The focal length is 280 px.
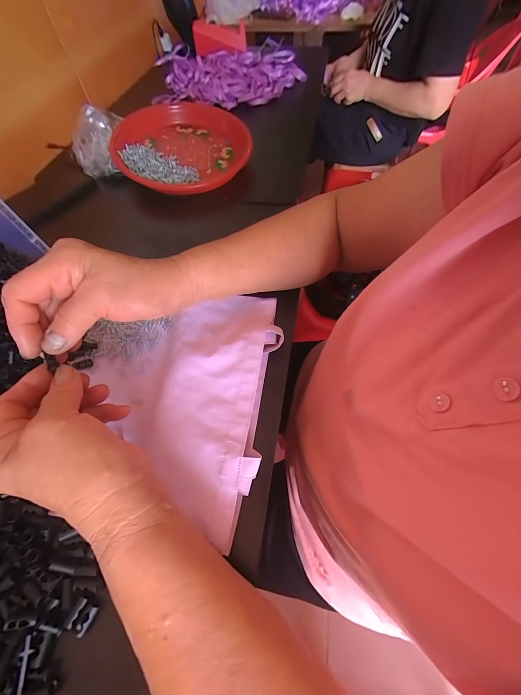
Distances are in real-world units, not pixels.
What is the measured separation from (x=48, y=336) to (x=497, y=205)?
303 millimetres

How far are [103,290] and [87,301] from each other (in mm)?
14

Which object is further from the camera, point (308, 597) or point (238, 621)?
point (308, 597)

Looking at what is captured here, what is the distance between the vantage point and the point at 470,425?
0.16 metres

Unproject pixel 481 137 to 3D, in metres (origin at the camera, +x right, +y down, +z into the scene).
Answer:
(0.133, -0.127, 0.167)

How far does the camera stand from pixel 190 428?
253 mm

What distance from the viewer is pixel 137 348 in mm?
319

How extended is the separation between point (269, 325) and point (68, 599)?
0.920 ft

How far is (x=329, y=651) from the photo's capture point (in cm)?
74.0

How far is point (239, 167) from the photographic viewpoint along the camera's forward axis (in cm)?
46.2

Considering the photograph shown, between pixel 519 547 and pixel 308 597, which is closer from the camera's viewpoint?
pixel 519 547

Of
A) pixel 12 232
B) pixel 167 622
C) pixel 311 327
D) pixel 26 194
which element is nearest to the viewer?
pixel 167 622

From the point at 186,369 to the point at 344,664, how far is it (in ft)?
3.14

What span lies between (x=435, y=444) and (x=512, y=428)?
0.139ft

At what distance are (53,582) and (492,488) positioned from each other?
29.8 centimetres

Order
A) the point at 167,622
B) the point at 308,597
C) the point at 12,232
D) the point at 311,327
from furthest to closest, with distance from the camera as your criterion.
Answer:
the point at 311,327 > the point at 308,597 > the point at 12,232 > the point at 167,622

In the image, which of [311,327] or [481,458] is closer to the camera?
[481,458]

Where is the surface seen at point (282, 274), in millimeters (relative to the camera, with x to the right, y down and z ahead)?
(23, -79, 300)

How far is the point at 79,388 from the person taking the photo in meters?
0.21

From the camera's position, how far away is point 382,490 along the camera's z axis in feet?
0.63

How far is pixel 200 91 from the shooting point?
0.63 meters

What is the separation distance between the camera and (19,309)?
190mm

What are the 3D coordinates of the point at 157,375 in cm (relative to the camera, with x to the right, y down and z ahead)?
(-10.9, 2.9, 29.1)
